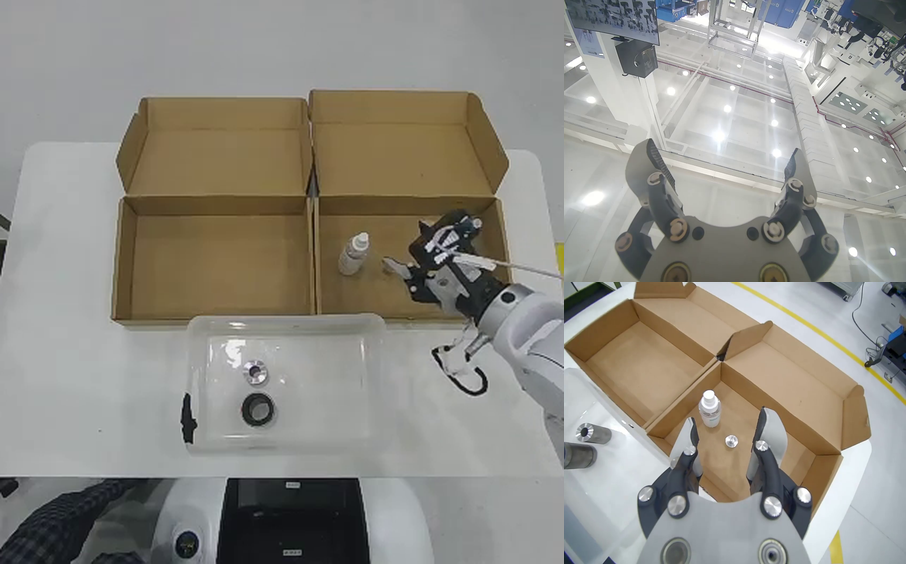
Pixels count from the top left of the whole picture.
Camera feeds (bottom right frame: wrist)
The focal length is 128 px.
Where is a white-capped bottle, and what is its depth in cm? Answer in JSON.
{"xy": [710, 412], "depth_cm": 20.9}
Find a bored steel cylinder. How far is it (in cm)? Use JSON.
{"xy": [593, 434], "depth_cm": 23.7}
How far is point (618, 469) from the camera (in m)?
0.266
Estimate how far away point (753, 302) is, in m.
1.412
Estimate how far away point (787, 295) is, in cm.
152.2
